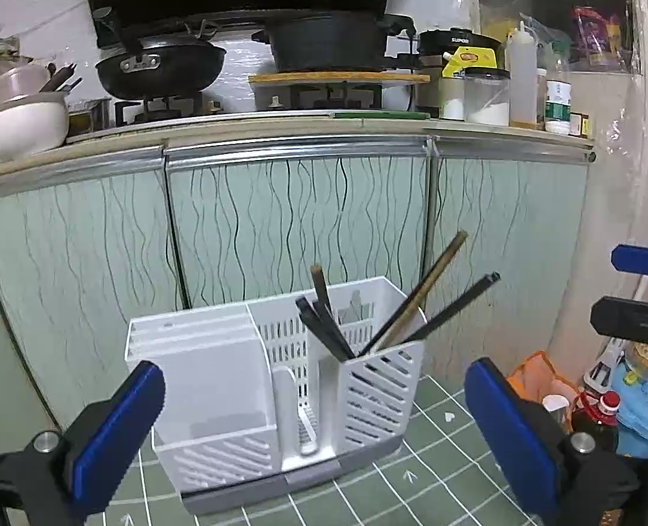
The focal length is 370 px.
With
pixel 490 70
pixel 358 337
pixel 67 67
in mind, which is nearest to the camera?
pixel 358 337

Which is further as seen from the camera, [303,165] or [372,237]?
[372,237]

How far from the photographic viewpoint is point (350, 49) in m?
0.717

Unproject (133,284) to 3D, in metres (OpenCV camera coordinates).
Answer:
(-0.346, 0.039, 0.605)

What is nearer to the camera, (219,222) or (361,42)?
(219,222)

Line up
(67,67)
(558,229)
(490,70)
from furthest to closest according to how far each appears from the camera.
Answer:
(558,229)
(490,70)
(67,67)

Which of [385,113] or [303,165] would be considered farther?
[385,113]

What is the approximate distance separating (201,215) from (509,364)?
0.805 meters

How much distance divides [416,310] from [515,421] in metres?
0.230

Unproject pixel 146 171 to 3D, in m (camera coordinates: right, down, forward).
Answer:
(-0.288, -0.150, 0.534)

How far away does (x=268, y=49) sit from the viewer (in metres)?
0.976

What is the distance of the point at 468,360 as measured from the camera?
0.796 m

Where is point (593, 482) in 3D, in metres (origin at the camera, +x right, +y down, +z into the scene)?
(0.056, 0.044, 0.049)

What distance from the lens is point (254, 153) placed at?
55.9 centimetres

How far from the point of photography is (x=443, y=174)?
608 millimetres

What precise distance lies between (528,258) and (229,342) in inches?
27.40

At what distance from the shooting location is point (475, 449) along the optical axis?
35.7cm

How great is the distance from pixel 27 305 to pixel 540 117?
120.8cm

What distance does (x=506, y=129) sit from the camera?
1.995ft

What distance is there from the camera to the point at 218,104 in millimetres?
1024

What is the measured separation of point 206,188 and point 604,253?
845mm

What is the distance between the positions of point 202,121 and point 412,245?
0.444m

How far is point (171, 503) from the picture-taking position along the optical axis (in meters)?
0.289
